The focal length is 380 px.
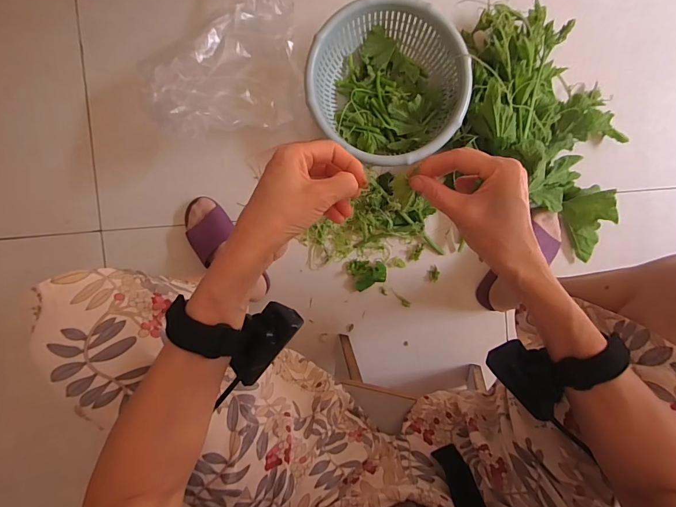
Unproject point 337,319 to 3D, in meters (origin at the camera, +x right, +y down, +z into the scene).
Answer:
(0.001, 0.137, 0.781)

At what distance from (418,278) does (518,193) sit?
19.49 inches

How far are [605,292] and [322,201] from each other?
0.351 metres

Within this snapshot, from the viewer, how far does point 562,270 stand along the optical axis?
757 mm

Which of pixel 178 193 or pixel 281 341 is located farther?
pixel 178 193

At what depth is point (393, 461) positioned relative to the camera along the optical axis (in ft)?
1.483

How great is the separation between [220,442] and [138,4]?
870 mm

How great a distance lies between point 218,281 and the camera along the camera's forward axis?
275 mm

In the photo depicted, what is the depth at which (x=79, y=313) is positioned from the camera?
306 millimetres

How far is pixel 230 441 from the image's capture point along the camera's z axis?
35.5cm

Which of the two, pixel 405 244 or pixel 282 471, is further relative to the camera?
pixel 405 244

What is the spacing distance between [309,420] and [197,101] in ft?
1.839

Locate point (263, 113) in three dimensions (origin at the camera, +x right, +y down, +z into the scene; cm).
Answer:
(-13.3, -25.3, 69.5)

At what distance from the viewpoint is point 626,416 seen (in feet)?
0.911

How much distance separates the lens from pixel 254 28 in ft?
2.275

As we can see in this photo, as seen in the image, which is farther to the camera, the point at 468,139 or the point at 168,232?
the point at 168,232

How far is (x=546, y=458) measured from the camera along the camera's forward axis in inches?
14.32

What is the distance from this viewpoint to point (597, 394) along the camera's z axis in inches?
11.26

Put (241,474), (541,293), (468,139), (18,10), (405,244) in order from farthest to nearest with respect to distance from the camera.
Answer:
(18,10), (405,244), (468,139), (241,474), (541,293)

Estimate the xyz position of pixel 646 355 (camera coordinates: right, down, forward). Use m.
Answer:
(0.272, 0.090, 0.313)

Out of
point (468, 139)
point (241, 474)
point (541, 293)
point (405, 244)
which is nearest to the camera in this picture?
point (541, 293)

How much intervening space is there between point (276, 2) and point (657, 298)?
73.3 centimetres

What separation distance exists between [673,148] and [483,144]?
465mm
